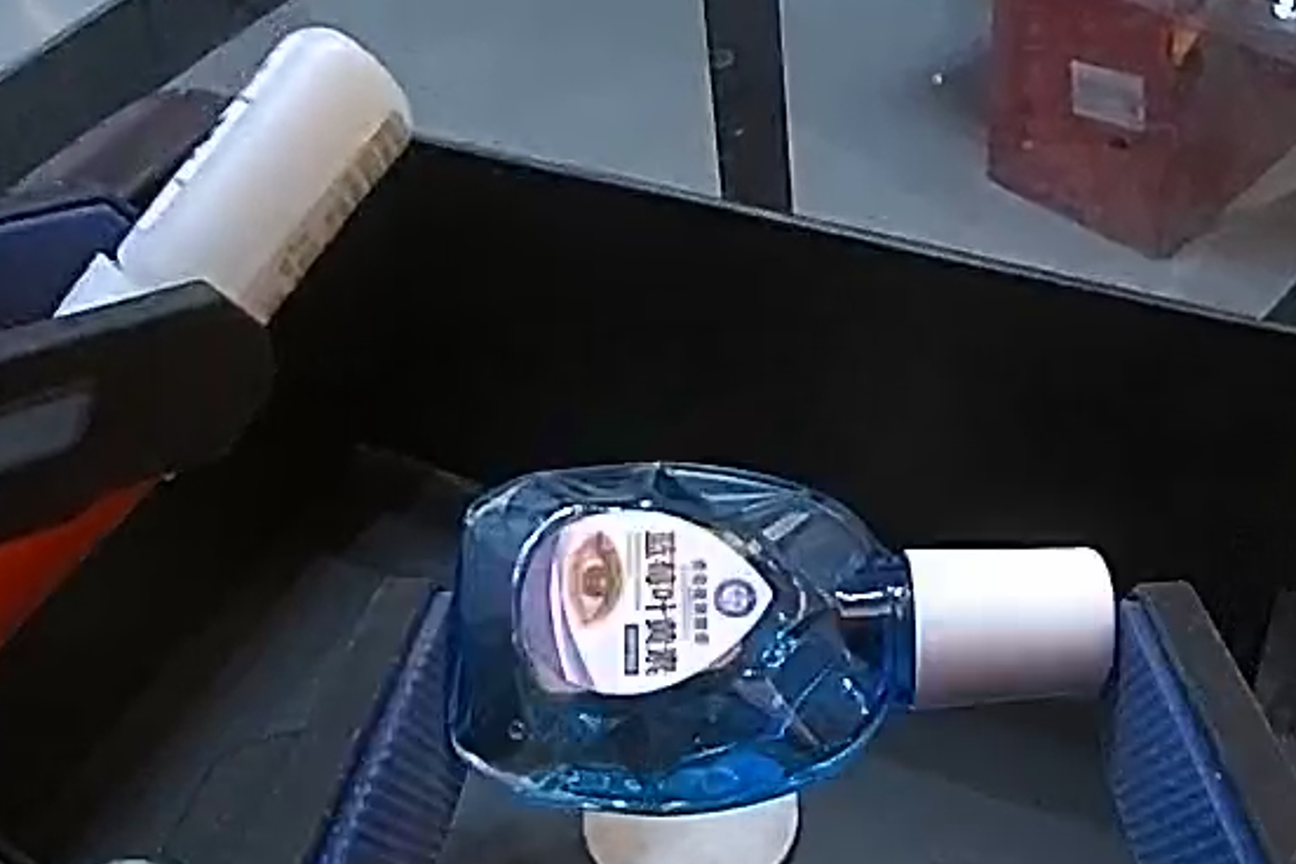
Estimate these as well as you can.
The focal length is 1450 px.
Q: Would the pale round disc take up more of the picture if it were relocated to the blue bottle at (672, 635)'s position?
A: Yes.
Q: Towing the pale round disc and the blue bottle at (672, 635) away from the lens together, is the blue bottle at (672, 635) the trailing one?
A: Yes.
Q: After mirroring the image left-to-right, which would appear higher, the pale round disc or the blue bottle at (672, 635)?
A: The blue bottle.
